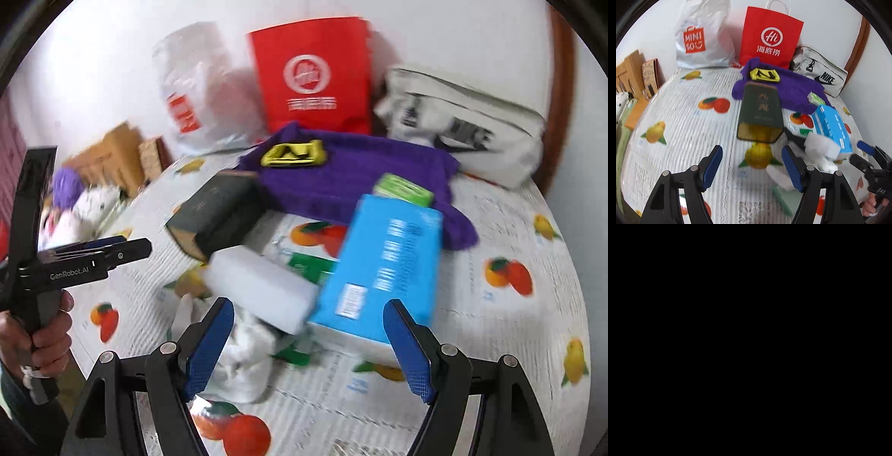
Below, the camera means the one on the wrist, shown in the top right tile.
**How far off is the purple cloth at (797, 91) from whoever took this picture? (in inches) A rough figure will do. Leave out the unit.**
14

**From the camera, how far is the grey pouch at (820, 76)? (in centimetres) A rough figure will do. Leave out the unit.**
39

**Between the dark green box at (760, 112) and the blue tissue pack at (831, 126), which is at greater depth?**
blue tissue pack

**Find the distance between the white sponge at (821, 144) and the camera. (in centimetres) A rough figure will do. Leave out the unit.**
15

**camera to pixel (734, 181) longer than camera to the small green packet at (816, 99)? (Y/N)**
N.

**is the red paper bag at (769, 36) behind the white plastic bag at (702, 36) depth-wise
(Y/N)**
Y.

